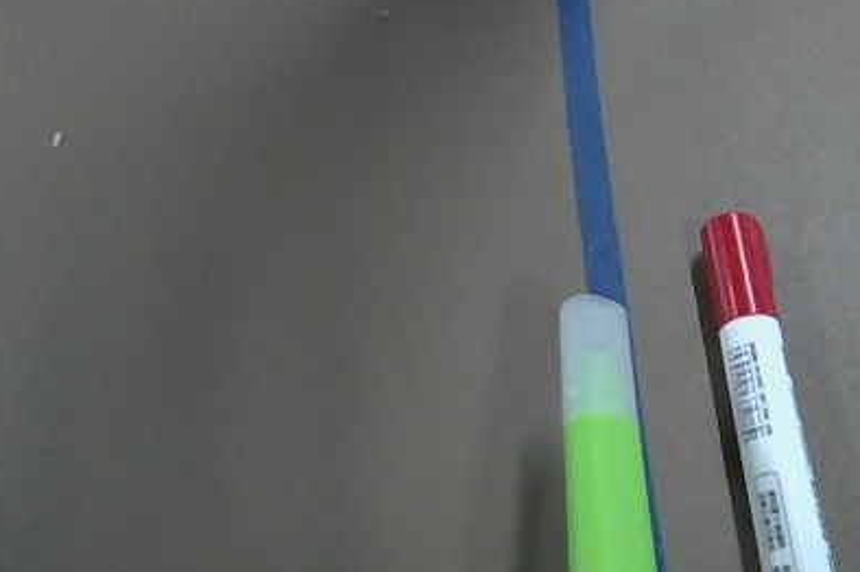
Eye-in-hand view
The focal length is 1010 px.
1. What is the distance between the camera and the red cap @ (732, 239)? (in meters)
0.257 m
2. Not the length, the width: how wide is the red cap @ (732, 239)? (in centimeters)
1.5 cm
